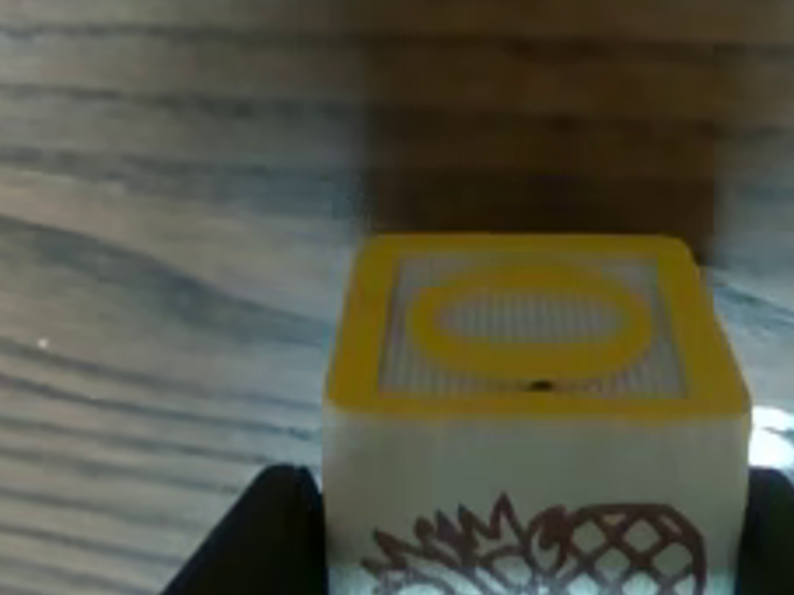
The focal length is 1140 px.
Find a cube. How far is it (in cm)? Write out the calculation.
Position in the image: (540, 407)
Opposite edges: (327, 493), (743, 493)
Size in pixels = 743 - 327 = 416 px
Actual size ~ 3.0 cm
Depth = focal length * actual size / size in pixels = 1140 * 3.0 / 416 = 8.2 cm
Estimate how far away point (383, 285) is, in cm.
9.6
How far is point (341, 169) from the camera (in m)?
0.11
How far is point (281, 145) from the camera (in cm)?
11.3
